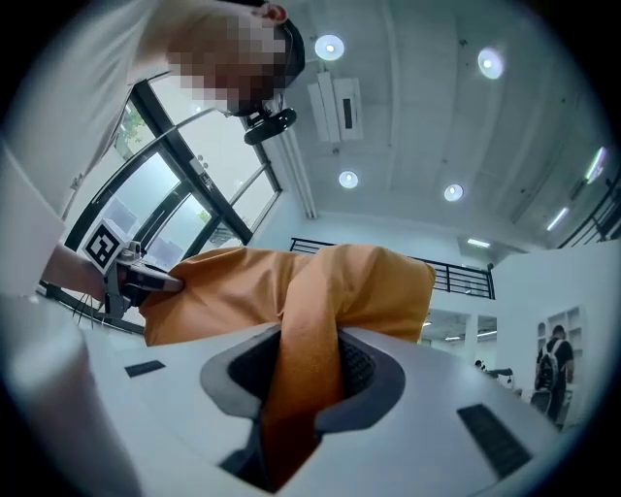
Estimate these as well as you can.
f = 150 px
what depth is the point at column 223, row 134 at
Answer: 6.9 ft.
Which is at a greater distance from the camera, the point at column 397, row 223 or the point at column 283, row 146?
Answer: The point at column 397, row 223.
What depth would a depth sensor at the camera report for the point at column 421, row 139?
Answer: 9.0 ft.
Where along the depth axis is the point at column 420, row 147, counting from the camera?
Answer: 9.5 ft.
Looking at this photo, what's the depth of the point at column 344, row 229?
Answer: 14.3 ft.
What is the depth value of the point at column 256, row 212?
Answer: 11.4 ft.
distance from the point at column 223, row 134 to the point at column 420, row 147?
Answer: 15.5 ft.
